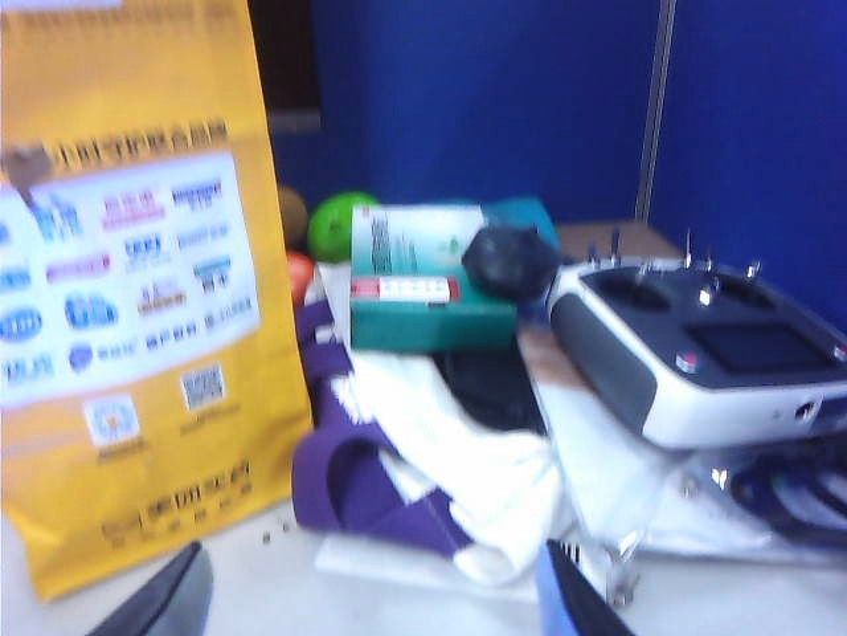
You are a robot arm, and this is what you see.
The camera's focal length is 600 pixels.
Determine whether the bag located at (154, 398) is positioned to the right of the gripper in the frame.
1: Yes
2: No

2

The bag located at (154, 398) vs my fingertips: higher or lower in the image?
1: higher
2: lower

1

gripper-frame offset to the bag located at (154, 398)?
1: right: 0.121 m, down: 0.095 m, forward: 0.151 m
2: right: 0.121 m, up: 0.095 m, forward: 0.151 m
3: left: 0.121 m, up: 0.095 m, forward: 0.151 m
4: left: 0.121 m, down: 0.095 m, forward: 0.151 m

4

